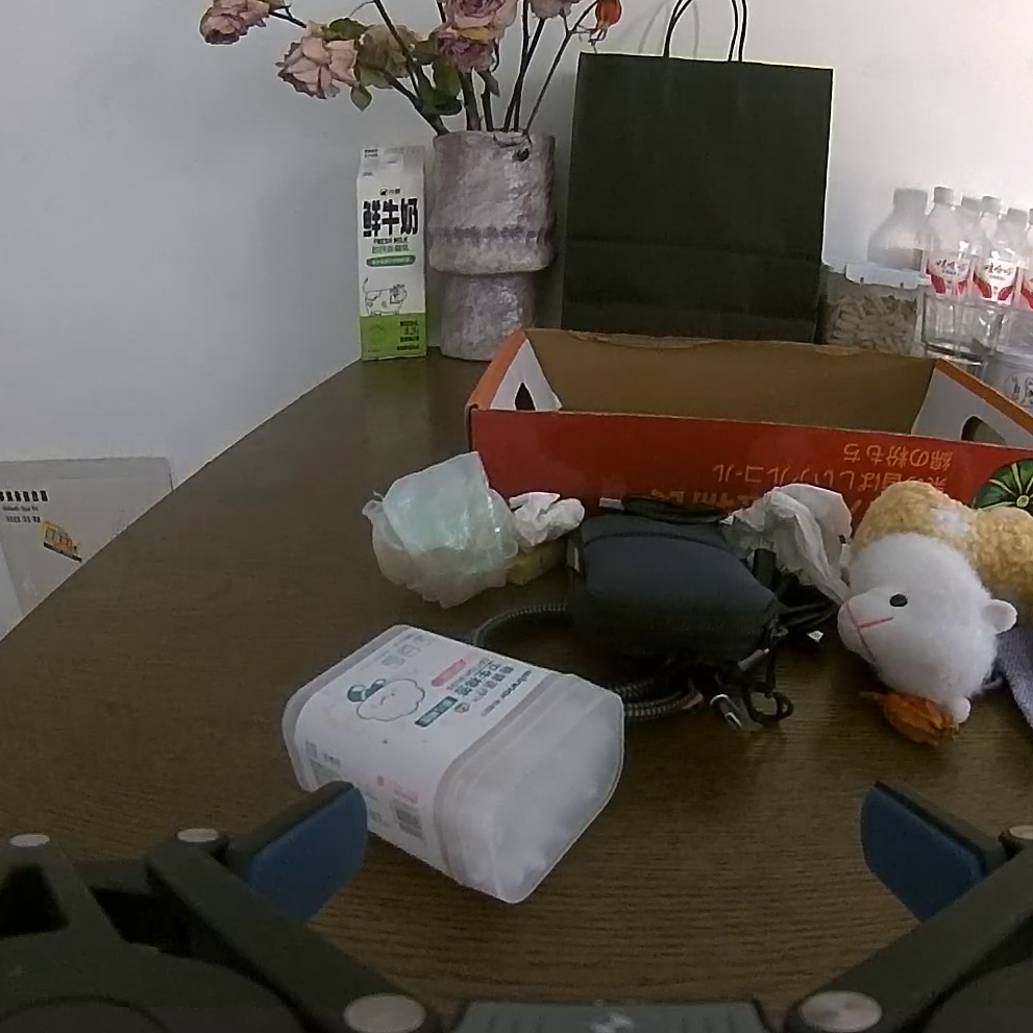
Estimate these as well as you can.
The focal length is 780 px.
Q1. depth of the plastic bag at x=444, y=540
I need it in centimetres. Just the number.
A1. 30.5

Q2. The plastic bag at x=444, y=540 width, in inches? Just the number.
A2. 2.3

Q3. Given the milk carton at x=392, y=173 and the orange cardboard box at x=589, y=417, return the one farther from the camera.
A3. milk carton

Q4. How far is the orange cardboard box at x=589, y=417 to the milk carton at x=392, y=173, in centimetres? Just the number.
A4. 53.7

